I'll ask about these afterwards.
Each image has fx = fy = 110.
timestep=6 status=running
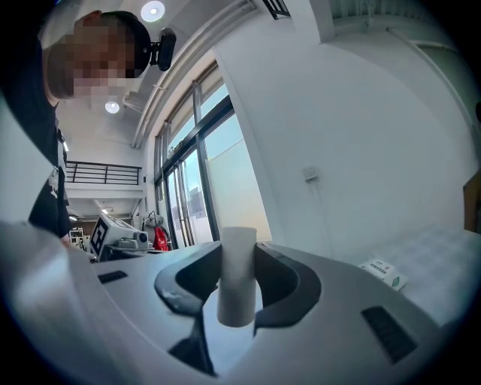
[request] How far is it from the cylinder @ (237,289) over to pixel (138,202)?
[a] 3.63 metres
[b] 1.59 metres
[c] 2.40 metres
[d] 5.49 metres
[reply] d
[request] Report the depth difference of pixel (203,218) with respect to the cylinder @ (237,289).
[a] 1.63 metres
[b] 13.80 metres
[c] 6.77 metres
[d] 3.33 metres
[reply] a
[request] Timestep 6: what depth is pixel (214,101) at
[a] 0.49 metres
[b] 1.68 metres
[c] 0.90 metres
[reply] b
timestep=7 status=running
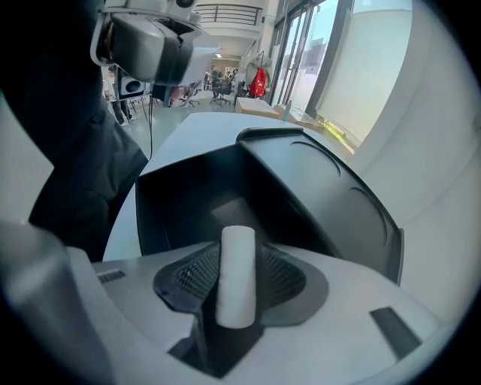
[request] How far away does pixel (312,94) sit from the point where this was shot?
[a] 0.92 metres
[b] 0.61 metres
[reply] a
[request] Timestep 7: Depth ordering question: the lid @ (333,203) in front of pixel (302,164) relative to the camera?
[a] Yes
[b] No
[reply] a
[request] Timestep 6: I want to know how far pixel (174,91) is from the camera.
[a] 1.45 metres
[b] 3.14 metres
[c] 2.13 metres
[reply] c
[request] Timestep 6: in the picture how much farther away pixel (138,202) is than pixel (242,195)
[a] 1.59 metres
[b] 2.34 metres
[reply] b
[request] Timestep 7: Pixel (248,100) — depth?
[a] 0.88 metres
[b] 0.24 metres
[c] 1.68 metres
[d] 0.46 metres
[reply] a
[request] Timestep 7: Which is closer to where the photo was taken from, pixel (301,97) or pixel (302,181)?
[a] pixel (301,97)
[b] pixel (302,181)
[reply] b
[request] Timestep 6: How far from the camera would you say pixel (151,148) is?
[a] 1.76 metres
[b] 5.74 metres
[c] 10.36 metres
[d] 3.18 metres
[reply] d
